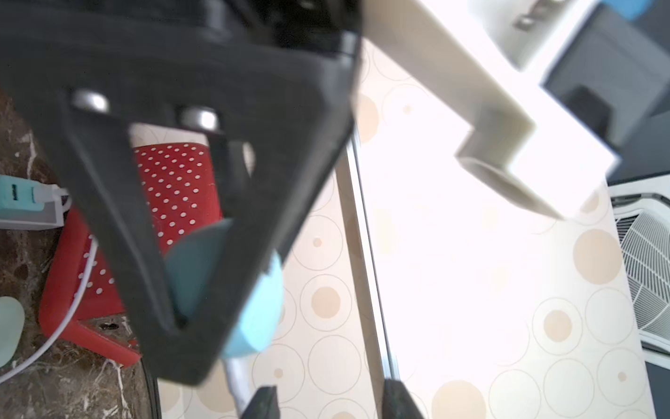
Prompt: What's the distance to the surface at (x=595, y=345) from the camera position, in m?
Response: Estimated at 0.630 m.

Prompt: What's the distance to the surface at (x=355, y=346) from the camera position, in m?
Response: Estimated at 0.618 m.

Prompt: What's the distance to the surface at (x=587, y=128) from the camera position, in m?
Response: Estimated at 0.083 m.

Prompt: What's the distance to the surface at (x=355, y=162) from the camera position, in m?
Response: Estimated at 0.621 m.

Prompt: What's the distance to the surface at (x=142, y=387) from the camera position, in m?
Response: Estimated at 0.508 m.

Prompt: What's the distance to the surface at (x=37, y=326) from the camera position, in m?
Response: Estimated at 0.336 m.

